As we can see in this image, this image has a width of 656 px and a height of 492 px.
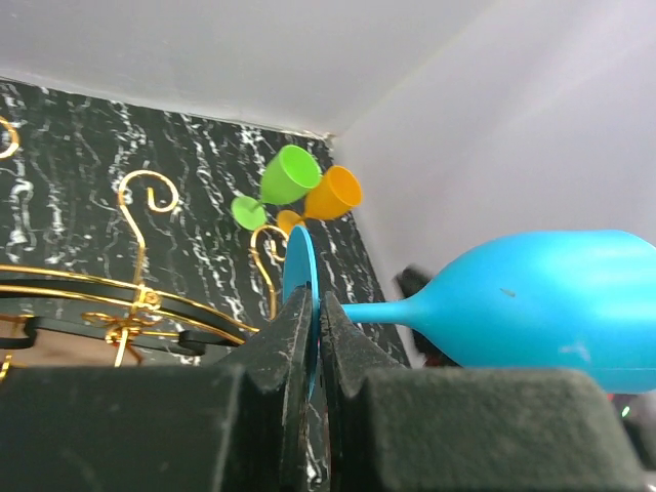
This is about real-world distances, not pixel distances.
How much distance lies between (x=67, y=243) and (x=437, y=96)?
76.2cm

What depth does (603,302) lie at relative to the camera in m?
0.159

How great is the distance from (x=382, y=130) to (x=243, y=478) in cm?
100.2

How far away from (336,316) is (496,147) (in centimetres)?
78.2

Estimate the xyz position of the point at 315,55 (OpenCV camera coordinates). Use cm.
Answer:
(-1.1, -38.0, 78.8)

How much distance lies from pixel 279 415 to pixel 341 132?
1.074 meters

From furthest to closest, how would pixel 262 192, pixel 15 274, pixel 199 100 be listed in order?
pixel 199 100, pixel 262 192, pixel 15 274

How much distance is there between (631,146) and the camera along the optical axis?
0.624 meters

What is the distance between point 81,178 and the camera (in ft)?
1.925

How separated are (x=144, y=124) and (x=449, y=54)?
0.642 metres

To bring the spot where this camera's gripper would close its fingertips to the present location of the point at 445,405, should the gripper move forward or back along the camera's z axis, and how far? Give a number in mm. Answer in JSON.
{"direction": "back", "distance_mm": 118}

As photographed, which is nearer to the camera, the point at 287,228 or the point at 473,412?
the point at 473,412

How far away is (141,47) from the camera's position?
2.078ft

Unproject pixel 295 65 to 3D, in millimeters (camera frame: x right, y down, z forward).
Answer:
(-50, -363, 791)

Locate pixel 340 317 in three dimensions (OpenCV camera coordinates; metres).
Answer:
(0.006, 0.019, 0.112)

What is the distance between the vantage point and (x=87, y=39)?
58.9 cm

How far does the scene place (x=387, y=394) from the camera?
32 millimetres

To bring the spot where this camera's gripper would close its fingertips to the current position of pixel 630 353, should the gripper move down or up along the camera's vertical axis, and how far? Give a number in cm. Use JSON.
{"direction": "down", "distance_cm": 2.3}

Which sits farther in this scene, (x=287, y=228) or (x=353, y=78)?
(x=353, y=78)

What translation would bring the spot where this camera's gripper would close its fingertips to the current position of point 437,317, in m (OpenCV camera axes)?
(0.052, 0.011, 0.025)

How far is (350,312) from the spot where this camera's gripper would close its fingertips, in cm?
2.7

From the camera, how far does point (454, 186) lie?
84.4cm

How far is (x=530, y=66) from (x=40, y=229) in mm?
850

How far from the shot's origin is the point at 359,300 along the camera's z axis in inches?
34.38

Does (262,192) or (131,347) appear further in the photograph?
(262,192)

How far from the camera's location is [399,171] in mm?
944

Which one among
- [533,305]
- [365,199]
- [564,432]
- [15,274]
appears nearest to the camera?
[564,432]
